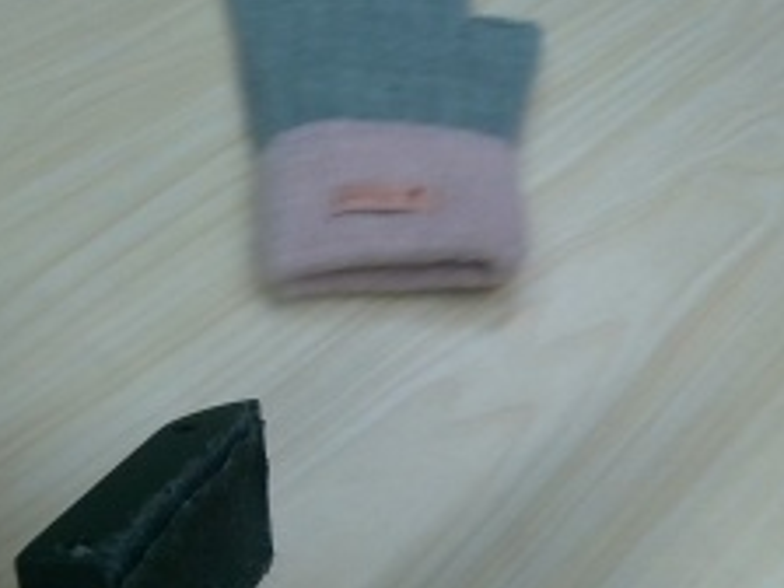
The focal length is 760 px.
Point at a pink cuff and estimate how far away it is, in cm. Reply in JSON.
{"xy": [383, 134], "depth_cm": 23.7}
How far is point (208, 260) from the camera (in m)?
0.229
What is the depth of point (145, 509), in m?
0.065
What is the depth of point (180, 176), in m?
0.242
